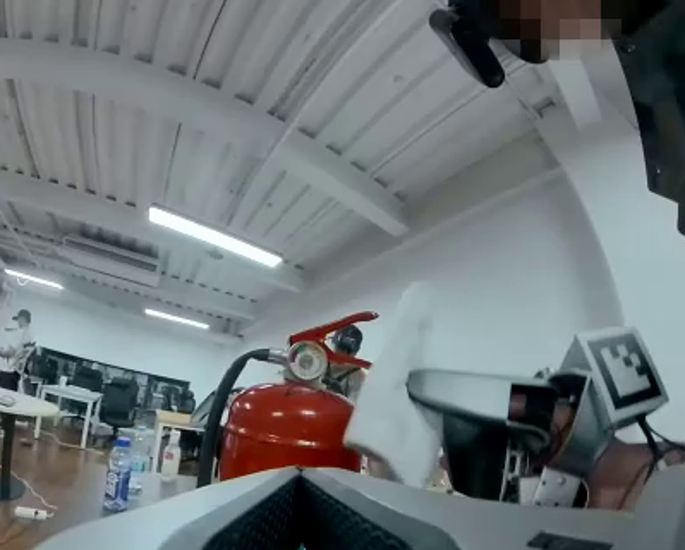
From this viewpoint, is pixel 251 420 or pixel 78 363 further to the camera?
pixel 78 363

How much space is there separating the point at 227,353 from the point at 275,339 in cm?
177.1

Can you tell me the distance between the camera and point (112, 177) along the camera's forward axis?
2.118 metres

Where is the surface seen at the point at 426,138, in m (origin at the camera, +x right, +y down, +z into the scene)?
(0.672, -1.094, 2.029)

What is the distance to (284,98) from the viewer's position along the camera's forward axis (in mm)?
1750

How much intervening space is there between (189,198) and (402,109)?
2177 millimetres

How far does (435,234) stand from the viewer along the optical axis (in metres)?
2.396

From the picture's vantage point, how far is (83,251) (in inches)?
105.23

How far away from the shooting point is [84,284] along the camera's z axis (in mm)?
3649

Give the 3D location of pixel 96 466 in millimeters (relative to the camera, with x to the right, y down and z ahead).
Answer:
(-970, 709, 559)

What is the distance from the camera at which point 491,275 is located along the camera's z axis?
1.896m

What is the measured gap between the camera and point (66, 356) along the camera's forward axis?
3247 mm

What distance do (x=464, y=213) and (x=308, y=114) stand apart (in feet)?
4.729

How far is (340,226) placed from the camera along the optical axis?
3000mm

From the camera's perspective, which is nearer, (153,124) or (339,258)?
(153,124)

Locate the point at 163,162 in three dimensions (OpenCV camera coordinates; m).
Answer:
(-1.595, -1.138, 2.081)

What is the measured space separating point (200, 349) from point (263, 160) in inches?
180.76

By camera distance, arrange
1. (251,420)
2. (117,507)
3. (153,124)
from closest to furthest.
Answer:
1. (251,420)
2. (117,507)
3. (153,124)

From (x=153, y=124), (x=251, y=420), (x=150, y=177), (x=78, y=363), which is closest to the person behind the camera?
(x=251, y=420)

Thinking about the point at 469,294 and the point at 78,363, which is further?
the point at 78,363

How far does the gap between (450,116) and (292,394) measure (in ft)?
7.442

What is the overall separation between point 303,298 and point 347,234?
1293 mm

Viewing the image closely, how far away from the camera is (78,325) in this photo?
3.415 metres
